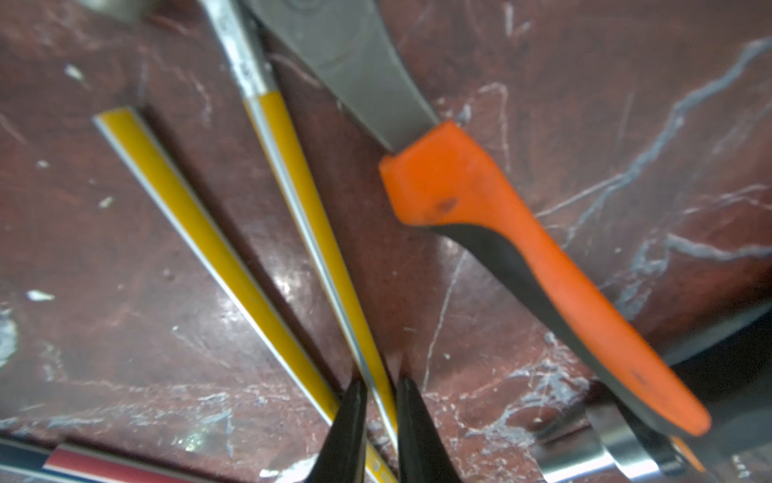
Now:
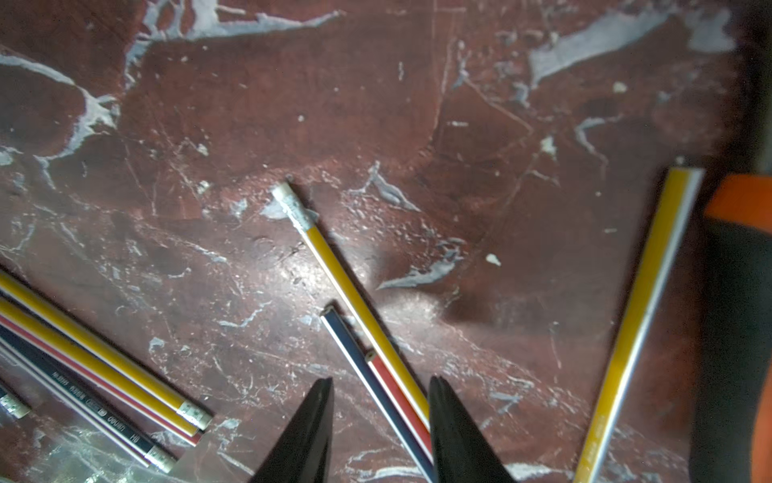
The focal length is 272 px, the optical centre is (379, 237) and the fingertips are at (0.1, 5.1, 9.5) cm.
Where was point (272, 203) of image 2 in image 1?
out of view
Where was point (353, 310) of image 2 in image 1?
out of view
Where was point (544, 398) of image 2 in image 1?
[250, 401]
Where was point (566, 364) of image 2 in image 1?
[229, 360]
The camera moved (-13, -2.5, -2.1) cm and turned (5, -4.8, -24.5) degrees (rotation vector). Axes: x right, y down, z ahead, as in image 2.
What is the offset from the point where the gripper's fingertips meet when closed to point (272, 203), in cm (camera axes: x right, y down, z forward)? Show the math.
Same point in image 1: out of view, so can't triangulate
Estimated depth ≈ 11.4 cm
Right of the camera = (x - centre x) · depth / focal length = (272 - 379) · 11.4 / 272 = -4.5 cm
Down from the camera = (y - centre y) · depth / focal length = (203 - 237) · 11.4 / 272 = -1.4 cm
Offset = (right, down, depth) - fingertips = (-4.5, -1.4, 11.4) - (0.1, 5.1, 9.5) = (-4.6, -6.5, 1.9) cm
Between the fingers? no
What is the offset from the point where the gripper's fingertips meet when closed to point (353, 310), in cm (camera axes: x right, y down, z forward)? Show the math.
Same point in image 1: out of view, so can't triangulate
Estimated depth ≈ 12.0 cm
Right of the camera ≈ -1.1 cm
Down from the camera ≈ 3.0 cm
Offset = (right, down, depth) - fingertips = (-1.1, 3.0, 12.0) - (0.1, 5.1, 9.5) = (-1.2, -2.1, 2.5) cm
Between the fingers? no
